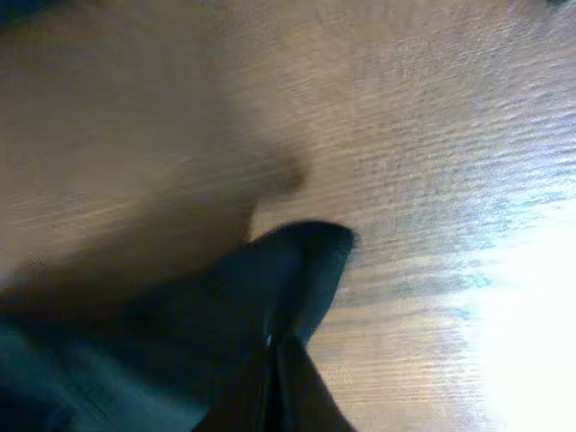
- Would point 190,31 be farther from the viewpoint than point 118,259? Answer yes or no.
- No.
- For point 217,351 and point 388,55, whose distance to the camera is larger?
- Point 217,351.
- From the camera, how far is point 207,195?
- 15.6 centimetres.
